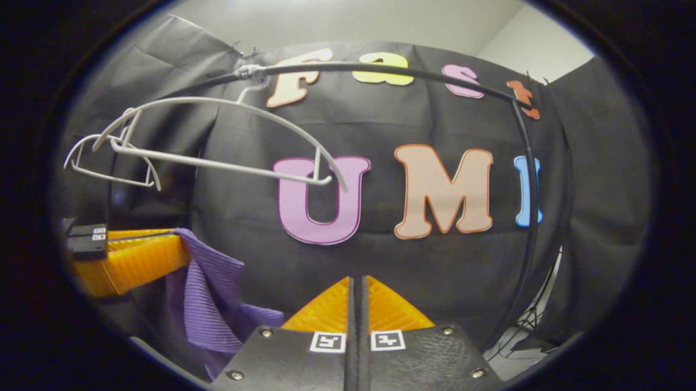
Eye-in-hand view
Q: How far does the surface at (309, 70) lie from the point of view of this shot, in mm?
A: 233 millimeters
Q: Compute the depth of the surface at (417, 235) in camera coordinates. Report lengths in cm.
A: 53.4 centimeters
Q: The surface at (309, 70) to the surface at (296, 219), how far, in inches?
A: 17.6 inches
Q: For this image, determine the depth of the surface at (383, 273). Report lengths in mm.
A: 532 millimeters
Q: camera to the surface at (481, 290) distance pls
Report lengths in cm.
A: 49.4 centimeters
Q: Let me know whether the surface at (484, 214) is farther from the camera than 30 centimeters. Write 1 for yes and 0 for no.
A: 1
